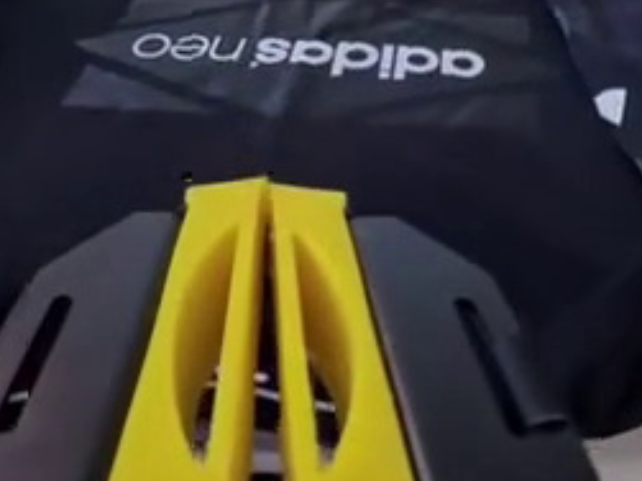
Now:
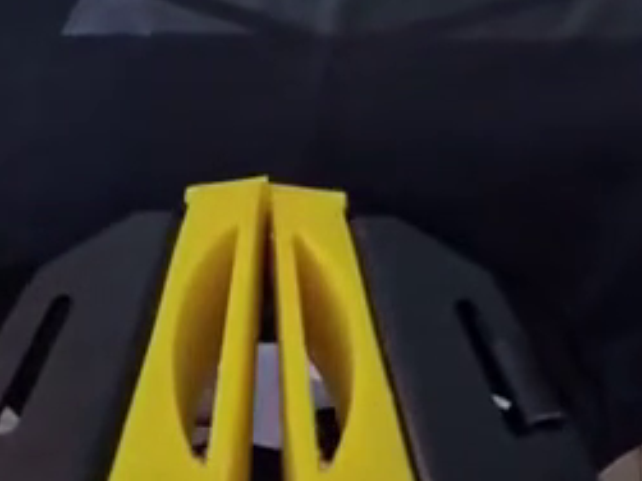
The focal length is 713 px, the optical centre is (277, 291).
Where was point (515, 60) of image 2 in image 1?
[425, 152]
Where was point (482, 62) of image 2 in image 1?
[399, 153]
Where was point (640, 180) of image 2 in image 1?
[523, 242]
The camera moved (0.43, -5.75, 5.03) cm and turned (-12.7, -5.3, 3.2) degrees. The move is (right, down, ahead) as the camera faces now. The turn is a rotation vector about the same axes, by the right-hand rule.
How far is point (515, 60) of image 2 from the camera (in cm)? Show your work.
In image 1: (425, 152)
Lens distortion: too large to triangulate
Depth ≈ 27.0 cm
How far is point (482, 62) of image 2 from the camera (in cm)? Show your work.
In image 1: (399, 153)
Lens distortion: too large to triangulate
Depth ≈ 27.4 cm
